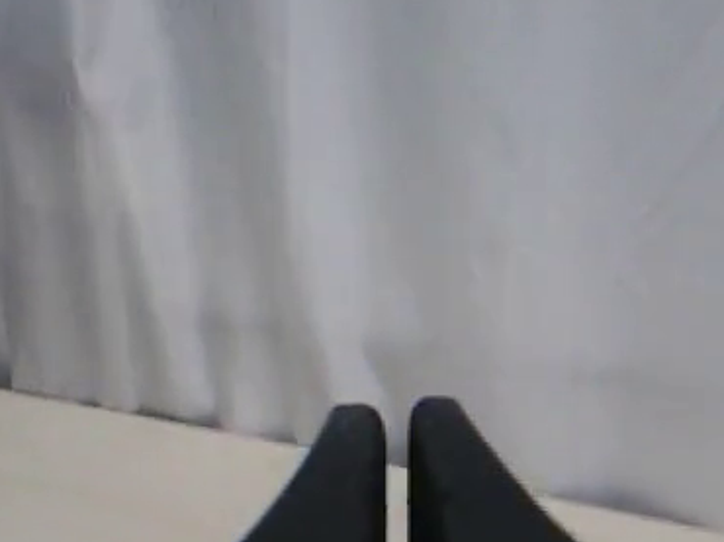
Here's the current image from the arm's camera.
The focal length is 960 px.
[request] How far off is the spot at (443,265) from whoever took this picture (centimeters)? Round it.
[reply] Depth: 78 cm.
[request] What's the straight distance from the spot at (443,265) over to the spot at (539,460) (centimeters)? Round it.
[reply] About 19 cm, straight-line.
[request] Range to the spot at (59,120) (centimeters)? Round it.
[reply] Close to 83 cm.
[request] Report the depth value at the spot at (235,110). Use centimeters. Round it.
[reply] Around 79 cm.
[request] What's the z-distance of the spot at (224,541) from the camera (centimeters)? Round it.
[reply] Around 78 cm.
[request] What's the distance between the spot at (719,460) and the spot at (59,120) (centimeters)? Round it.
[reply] Around 61 cm, point to point.
